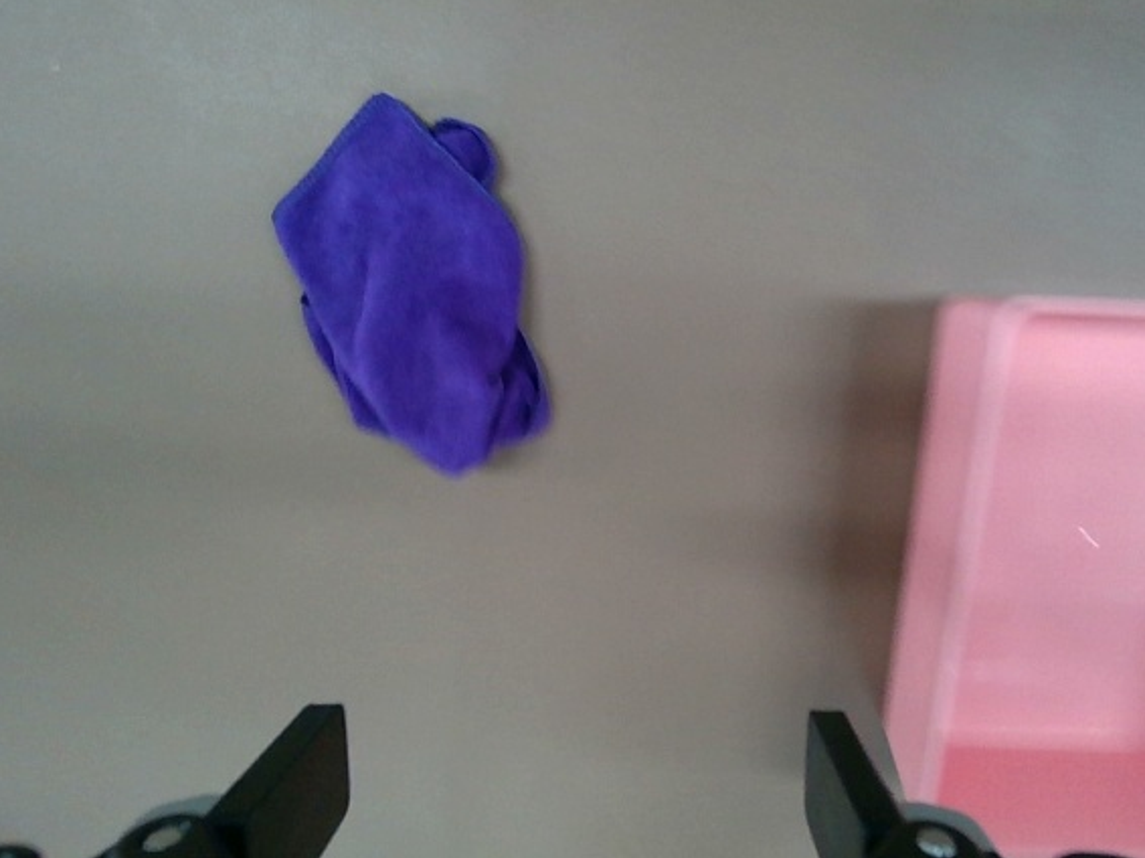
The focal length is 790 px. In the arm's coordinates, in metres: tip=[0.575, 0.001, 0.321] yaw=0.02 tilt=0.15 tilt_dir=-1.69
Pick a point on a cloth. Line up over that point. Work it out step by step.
Cloth: at (413, 338)
Spot straight below the gripper: (624, 399)
Gap right in the image: about -0.116 m
Gap up in the image: about 0.042 m
Image right, in the arm's axes = (cos(yaw), sin(yaw)) = (cos(0.02), sin(0.02)) = (1.000, 0.020)
Image up, in the arm's axes = (-sin(yaw), cos(yaw)) = (-0.020, 1.000)
Move = gap right * image right + gap up * image up = -0.116 * (1.000, 0.020) + 0.042 * (-0.020, 1.000) = (-0.117, 0.040) m
New position = tip + move = (0.575, 0.001) + (-0.117, 0.040) = (0.458, 0.041) m
Distance to move = sqrt((-0.117)^2 + 0.040^2) = 0.124 m
Lined up already (within 0.02 m)? 0.124 >= 0.02, so no
